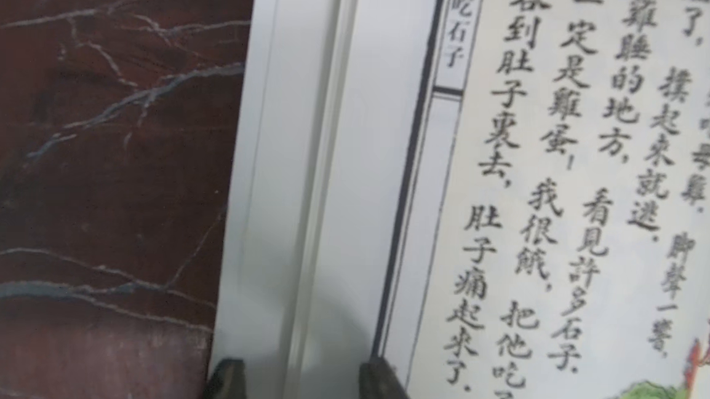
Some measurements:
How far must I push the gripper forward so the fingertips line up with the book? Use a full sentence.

In the gripper's forward direction, the gap from the tips to the book measures 1.8 cm.

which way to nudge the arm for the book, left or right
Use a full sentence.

The lateral correction needed for the book is to the right.

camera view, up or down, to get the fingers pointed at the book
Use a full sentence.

To aim directly at the book, the end effector must shift, in its own camera frame, up.

